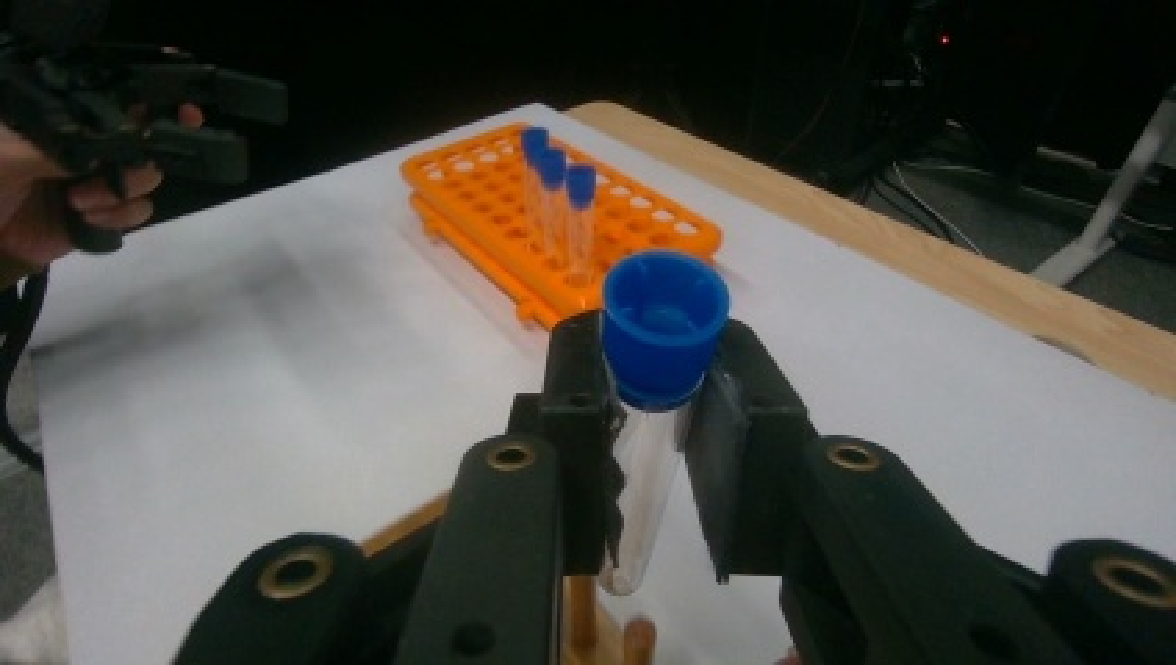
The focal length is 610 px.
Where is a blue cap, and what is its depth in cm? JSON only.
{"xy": [650, 347], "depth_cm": 7.2}
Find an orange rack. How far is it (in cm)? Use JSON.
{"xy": [464, 175], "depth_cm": 46.2}
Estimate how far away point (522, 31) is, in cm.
131.3
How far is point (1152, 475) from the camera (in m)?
0.294
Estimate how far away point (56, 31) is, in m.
0.296
